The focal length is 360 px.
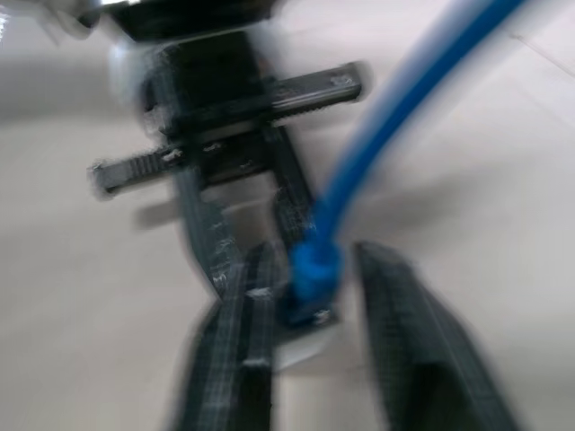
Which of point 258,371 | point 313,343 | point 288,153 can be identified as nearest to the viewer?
point 258,371

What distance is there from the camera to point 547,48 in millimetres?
224

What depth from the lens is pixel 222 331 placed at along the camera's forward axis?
0.212ft

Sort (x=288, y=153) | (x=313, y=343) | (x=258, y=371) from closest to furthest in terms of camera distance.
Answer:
(x=258, y=371) → (x=313, y=343) → (x=288, y=153)

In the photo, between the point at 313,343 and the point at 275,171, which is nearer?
the point at 313,343

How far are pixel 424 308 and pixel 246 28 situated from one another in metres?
0.103

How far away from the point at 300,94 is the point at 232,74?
1.14 inches

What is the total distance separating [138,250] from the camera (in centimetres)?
14.4

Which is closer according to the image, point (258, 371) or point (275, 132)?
point (258, 371)

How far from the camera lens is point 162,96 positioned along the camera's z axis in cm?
10.9

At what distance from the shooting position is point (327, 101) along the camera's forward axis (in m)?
0.138

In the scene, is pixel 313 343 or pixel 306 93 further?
pixel 306 93

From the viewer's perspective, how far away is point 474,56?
0.142 feet

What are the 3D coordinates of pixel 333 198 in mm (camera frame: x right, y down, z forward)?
(10, -3, 66)

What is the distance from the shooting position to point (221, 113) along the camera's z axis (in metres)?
0.112

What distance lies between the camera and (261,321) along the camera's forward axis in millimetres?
67

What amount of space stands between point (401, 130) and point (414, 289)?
3.5 centimetres

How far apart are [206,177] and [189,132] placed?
2.1 cm

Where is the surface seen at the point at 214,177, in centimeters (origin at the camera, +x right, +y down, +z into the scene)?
(-2.6, -1.4, 13.3)

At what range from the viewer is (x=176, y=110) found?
10.7 centimetres

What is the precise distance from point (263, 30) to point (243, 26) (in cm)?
1.0

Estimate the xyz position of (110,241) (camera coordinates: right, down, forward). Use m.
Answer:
(-0.072, 0.011, 0.147)
